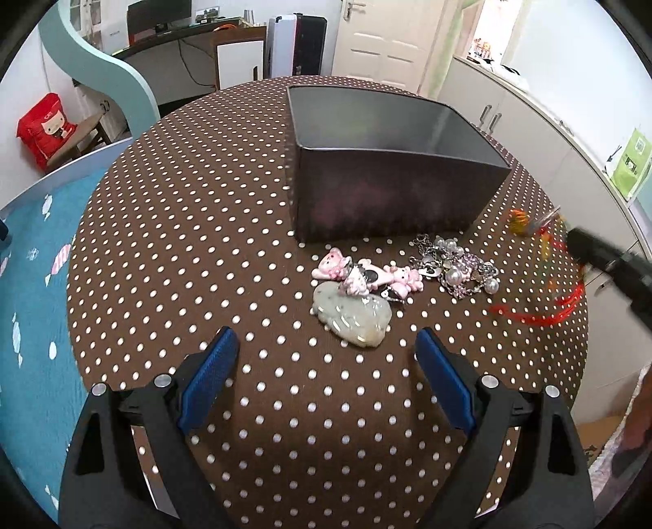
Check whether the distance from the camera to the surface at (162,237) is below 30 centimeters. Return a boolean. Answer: true
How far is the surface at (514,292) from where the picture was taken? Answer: about 15.5 centimeters
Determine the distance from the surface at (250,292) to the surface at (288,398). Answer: about 6.0 centimeters
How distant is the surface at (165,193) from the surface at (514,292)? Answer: about 28.7 centimeters
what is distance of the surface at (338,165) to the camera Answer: about 10.9 centimeters
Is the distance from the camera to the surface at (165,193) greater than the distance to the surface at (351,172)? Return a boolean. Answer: true
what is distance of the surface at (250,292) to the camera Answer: about 13.3 centimeters
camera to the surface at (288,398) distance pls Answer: about 10.6 centimeters
